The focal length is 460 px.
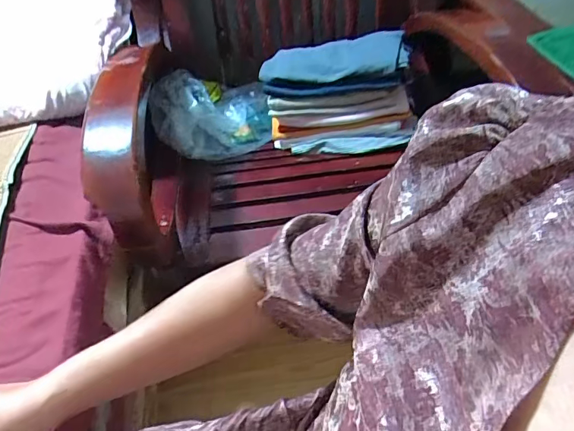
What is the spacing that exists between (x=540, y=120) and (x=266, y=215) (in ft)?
1.913

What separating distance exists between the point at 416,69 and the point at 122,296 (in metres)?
0.719

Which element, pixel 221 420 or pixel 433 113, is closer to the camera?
pixel 433 113

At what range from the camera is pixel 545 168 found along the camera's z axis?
0.744 ft

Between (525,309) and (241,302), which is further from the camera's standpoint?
(241,302)

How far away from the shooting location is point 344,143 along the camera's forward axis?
907 mm

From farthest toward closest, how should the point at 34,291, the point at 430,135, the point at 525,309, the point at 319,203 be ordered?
the point at 319,203, the point at 34,291, the point at 430,135, the point at 525,309

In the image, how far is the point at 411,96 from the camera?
1018mm

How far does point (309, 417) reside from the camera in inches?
18.31

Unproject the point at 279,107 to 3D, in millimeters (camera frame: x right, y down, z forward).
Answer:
(-16, -211, 892)

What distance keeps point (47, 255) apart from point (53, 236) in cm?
3.3

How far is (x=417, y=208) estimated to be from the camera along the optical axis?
0.266 m

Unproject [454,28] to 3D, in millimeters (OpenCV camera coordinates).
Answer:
(339, -379, 925)

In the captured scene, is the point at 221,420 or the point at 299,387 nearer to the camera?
the point at 221,420

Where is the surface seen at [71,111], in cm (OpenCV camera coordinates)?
(-37.3, -18.1, 79.1)

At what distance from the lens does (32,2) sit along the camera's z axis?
2.991 feet

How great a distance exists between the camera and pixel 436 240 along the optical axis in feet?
0.853

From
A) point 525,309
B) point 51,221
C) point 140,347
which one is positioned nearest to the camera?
point 525,309

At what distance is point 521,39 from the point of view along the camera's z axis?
2.529 feet

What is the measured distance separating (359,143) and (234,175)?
0.254 m

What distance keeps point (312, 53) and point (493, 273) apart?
782 millimetres

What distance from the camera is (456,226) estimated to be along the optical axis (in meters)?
0.253

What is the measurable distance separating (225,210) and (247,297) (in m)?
0.393
